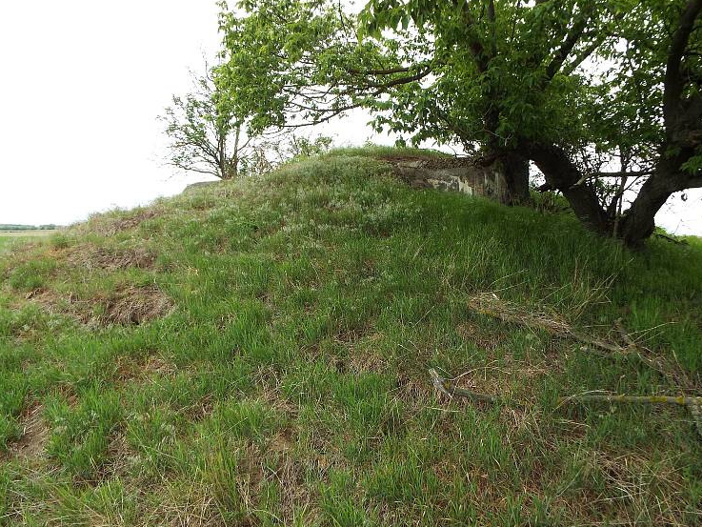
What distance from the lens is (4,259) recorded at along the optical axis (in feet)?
23.5

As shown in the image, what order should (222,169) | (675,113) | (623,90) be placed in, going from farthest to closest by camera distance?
(222,169)
(623,90)
(675,113)

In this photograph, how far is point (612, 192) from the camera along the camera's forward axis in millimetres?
7275

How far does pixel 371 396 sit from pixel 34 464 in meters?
2.51

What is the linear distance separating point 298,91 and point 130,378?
22.2 feet

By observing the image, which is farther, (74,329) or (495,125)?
(495,125)

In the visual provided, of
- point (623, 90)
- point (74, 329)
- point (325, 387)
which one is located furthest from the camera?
point (623, 90)

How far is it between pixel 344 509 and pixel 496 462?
1001 mm

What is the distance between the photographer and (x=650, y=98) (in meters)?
6.50

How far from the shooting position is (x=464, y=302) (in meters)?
3.98

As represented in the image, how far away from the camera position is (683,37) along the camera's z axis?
5118 mm

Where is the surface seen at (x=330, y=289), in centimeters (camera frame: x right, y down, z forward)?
(-25, 31, 445)

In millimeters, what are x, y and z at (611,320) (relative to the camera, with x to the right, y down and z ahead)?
(2689, 590, 3856)

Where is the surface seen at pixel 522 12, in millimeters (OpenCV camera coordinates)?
(2671, -3907, 5823)

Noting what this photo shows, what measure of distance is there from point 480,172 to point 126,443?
9152mm

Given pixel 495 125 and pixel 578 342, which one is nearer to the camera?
pixel 578 342

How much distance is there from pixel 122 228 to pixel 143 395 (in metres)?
6.59

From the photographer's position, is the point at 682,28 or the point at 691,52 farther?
the point at 691,52

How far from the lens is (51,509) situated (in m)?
2.28

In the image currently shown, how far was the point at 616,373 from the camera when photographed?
300 centimetres

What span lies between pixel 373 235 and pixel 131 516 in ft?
15.0

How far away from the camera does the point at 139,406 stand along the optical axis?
9.88 ft

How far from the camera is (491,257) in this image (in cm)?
485
